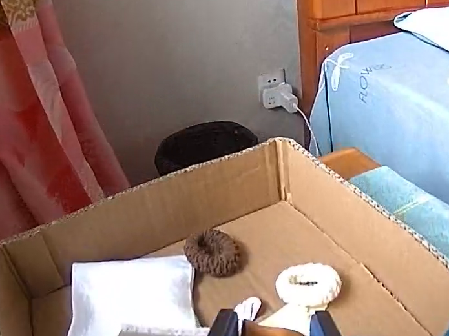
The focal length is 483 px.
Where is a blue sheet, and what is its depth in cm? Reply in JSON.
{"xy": [441, 110], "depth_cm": 84.3}
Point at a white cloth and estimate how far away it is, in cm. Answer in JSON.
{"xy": [128, 297], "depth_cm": 32.1}
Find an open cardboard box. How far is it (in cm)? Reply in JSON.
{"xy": [344, 188], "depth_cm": 33.2}
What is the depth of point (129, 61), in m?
1.089
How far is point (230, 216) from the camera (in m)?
0.409
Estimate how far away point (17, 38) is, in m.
0.613
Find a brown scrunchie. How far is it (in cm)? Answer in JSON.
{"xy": [213, 252], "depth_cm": 36.0}
